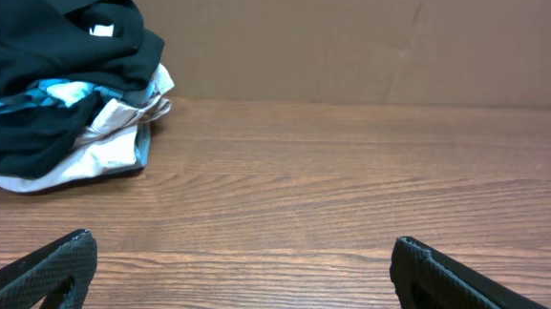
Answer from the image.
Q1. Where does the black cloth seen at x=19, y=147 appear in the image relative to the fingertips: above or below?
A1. above

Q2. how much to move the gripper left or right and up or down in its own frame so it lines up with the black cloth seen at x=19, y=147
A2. 8.9 in left; 2.8 in down

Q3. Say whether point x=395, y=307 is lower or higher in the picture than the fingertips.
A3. lower

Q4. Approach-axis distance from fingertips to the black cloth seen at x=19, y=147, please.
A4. 7.9 in

